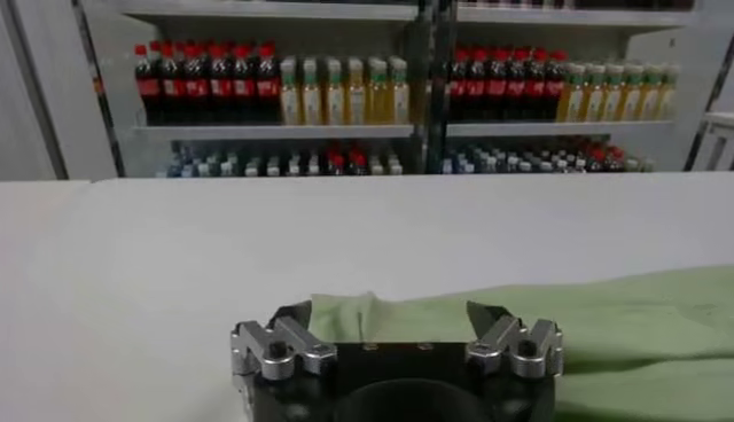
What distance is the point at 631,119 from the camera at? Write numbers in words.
one thousand three hundred fifty-seven millimetres
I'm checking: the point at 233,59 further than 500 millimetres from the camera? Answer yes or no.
yes
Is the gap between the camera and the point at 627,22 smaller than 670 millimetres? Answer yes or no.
no
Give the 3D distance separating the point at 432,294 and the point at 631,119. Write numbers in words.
one thousand four hundred twenty-five millimetres
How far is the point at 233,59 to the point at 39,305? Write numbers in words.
one thousand twenty-three millimetres
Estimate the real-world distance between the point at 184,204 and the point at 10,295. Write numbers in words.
one hundred ninety-seven millimetres
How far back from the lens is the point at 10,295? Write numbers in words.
three hundred eighteen millimetres
